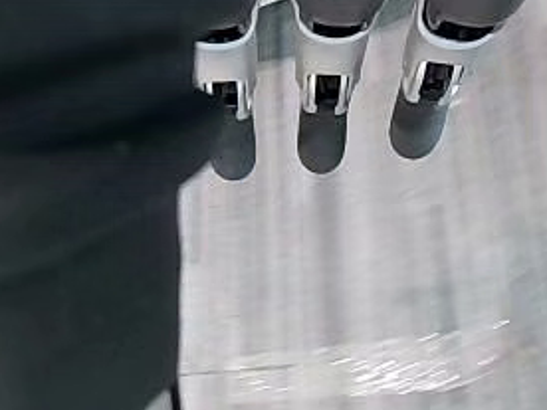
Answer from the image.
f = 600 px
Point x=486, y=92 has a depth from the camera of 65 centimeters.
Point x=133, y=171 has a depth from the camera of 5 centimeters.
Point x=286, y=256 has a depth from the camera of 73 centimeters.
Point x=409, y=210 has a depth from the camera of 66 centimeters.
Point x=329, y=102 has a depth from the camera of 16 centimeters.
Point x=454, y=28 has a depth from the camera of 12 centimeters.
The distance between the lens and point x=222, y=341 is 75 centimeters.
